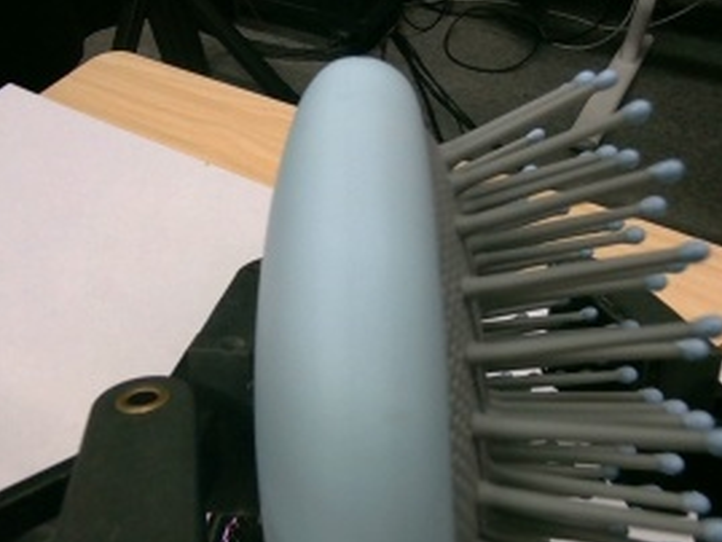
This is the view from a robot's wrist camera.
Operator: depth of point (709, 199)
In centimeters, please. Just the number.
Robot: 121.2
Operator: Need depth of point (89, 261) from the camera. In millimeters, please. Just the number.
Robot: 341
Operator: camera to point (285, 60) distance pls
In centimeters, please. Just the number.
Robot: 161.9
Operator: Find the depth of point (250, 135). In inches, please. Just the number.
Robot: 17.2
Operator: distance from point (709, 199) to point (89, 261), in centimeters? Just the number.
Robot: 125.9
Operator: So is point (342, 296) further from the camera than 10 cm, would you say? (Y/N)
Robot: N.
